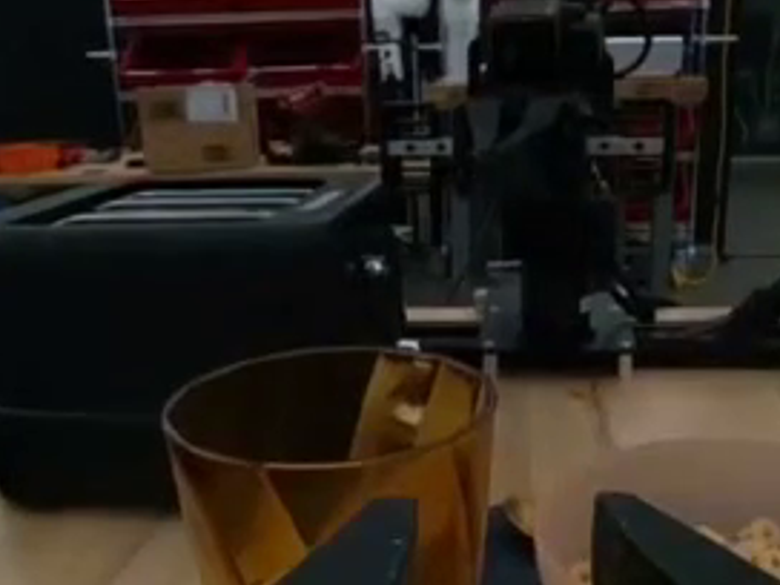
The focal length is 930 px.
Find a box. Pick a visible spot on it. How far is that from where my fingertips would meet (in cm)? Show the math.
Where the fingertips would meet: pixel (522, 544), depth ~ 11.0 cm
Box: pixel (196, 119), depth ~ 273.8 cm
Ahead = object depth - fingertip depth = 273.8 - 11.0 = 262.8 cm
Right of the fingertips ~ -72.0 cm
Down from the fingertips ~ -79.7 cm
Straight-line distance = sqrt(ahead**2 + right**2 + down**2) = sqrt(262.8**2 + (-72.0)**2 + (-79.7)**2) = 283.9 cm
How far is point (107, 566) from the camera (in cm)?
48.5
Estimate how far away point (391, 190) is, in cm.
63.1
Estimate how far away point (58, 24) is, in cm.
396.8
